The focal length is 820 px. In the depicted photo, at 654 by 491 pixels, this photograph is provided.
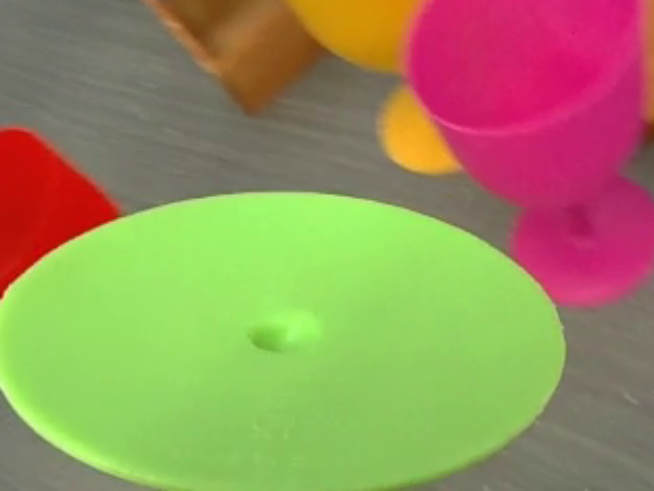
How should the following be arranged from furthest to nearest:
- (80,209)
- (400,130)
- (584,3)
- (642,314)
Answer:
1. (400,130)
2. (642,314)
3. (80,209)
4. (584,3)

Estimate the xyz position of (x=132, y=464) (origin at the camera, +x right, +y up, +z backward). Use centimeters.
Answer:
(-2.0, -2.3, -8.3)

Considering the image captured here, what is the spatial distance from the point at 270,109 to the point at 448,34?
24.5cm

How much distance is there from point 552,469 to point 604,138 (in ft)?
0.545

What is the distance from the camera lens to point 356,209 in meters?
0.136

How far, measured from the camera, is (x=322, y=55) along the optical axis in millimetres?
558

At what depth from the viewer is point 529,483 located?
0.382 m

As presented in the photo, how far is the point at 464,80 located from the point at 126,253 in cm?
24.1

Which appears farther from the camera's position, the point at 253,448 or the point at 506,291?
the point at 506,291

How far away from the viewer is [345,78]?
1.776ft

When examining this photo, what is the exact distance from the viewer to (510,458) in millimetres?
390

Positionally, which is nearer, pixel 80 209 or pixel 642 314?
pixel 80 209

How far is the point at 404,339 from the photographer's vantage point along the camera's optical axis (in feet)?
0.351

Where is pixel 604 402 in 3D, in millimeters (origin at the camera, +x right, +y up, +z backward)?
(131, -74, -386)

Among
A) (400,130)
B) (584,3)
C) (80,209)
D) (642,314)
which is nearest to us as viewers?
(584,3)

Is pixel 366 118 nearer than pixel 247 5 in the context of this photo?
Yes

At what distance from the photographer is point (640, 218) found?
1.371ft

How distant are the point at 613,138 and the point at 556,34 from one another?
0.212 feet

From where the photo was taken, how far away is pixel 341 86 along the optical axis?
53.9 cm

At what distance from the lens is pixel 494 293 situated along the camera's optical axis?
0.116 meters

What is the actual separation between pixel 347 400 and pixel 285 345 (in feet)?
0.051

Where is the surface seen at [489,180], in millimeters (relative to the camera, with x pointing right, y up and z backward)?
(61, 24, -317)

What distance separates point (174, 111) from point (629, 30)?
1.193ft
